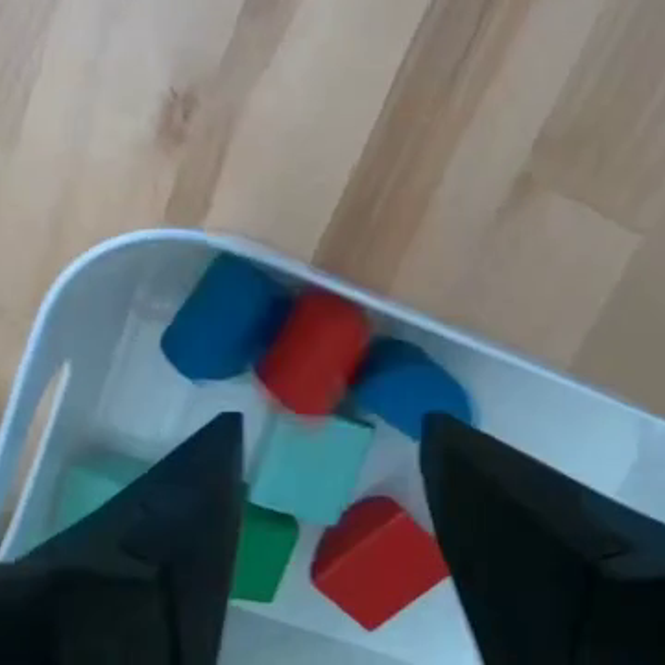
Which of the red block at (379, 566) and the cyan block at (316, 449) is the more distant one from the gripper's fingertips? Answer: The red block
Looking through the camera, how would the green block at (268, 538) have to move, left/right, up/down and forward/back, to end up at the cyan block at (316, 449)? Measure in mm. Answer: Right by 15 mm, up by 30 mm and back by 8 mm
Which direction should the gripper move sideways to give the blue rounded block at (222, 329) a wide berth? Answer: Right
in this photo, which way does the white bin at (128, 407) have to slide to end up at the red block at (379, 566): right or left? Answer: Right
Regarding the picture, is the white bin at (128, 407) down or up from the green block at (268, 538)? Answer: Up
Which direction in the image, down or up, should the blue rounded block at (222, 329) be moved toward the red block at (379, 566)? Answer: Down
